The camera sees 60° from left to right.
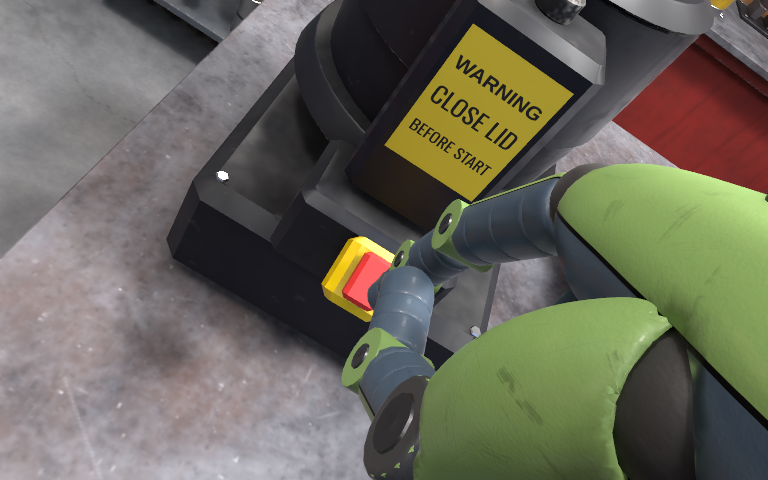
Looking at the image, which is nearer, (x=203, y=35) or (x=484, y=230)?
(x=484, y=230)

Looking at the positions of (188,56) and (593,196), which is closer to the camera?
(593,196)

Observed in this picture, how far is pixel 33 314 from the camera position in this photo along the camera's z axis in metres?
0.536

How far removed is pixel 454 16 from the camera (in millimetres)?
397

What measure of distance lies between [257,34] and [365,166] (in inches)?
19.33

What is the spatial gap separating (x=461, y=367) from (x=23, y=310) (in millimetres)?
531

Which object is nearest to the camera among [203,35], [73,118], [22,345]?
[22,345]

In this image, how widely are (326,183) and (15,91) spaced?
60.60 inches

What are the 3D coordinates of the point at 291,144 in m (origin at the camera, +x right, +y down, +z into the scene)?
(-0.087, -0.090, 0.621)

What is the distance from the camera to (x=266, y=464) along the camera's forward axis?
0.560m

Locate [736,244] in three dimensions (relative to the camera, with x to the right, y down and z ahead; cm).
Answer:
(4.2, 0.1, 7.8)

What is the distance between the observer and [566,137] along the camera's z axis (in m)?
0.538

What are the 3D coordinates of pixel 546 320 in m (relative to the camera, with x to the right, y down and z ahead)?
(0.022, 0.011, 0.090)

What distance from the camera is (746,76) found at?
2022 mm

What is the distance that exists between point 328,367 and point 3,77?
1506 mm

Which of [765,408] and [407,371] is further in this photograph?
[407,371]

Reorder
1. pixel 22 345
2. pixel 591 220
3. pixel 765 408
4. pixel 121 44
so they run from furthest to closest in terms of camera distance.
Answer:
pixel 121 44 → pixel 22 345 → pixel 591 220 → pixel 765 408

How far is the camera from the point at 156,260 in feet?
2.033

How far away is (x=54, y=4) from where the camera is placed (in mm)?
1933

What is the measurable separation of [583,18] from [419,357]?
1.126 ft

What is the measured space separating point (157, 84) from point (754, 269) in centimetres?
206.1

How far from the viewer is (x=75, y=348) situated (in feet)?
1.762

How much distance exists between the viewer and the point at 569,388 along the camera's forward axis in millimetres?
81
